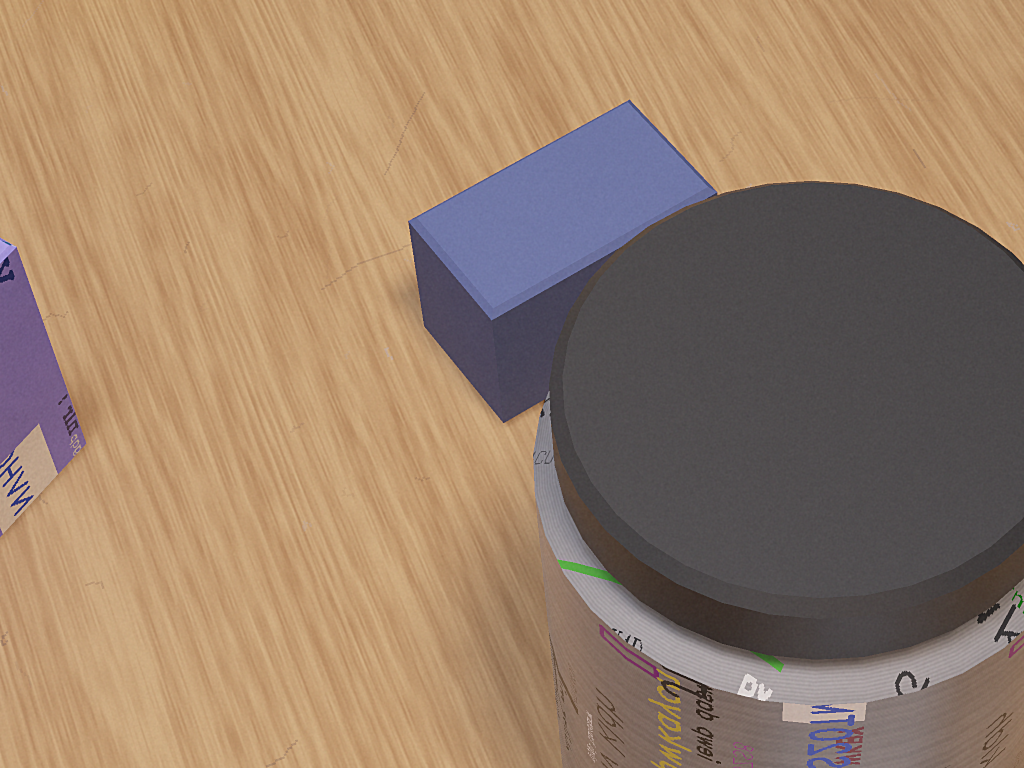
1. Estimate the distance from the camera to the jar located at (789,490). [millimetres] Tell me briefly.
It's about 347 millimeters away.
2. How do the block located at (540,247) and the point at (933,379) compare, which is closer to the camera? Tell me briefly.
The nearer one is the point at (933,379).
3. How far does the point at (767,302) lie from the point of view of this shot? [millimetres] Tell me briefly.
Maybe 366 millimeters.
4. What is the direct line distance between the block located at (540,247) and the point at (767,302)? [millimetres] Tell me briefly.
Somewhere around 113 millimeters.
5. Distance from camera to the point at (783,467): does it exceed 200 millimeters? True or false?
True
6. What distance is the point at (36,415) from the camera at? [millimetres] Tell me briefly.
Roughly 478 millimeters.
7. Could you estimate how far the point at (780,302) is from the camera? [millimetres] Tell me briefly.
The depth is 366 millimeters.
8. Please report the distance between the lens and the point at (535,607). [millimetres] Tell me briefly.
471 millimeters, roughly.
